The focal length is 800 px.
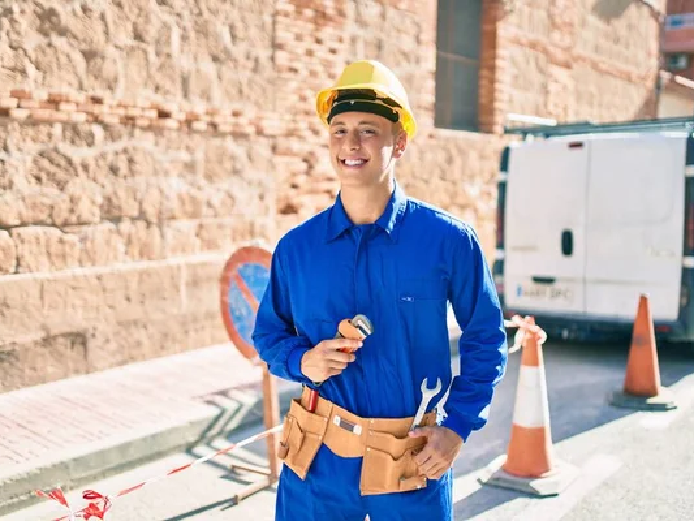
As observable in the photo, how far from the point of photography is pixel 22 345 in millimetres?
6262

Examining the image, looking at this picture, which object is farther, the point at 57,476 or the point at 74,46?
the point at 74,46

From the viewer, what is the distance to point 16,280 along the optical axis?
620cm

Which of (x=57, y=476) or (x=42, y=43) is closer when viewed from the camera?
(x=57, y=476)

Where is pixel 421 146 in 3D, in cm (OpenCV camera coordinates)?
(102, -156, 1094)

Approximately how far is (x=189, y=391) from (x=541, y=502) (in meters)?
2.93

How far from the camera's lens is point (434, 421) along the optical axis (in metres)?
2.57

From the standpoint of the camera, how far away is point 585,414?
20.6 ft

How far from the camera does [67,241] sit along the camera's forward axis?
660cm

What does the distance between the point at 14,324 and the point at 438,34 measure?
7.95m

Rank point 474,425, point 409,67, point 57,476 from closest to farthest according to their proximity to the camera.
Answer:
point 474,425, point 57,476, point 409,67

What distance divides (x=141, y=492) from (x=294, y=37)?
5.52 m

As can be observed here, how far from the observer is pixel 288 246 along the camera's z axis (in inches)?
108

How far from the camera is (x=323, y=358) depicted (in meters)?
2.43

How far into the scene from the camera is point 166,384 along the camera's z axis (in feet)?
21.4

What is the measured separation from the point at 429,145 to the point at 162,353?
5259 millimetres

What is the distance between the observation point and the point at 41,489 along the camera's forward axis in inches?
184

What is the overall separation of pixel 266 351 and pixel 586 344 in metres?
6.83

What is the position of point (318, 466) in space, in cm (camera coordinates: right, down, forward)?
(-9, 66, 254)

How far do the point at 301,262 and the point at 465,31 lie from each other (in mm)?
10578

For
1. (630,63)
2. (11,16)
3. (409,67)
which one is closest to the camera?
(11,16)

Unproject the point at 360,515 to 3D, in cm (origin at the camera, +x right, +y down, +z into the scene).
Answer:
(4, 79, 248)

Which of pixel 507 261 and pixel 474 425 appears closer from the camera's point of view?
pixel 474 425
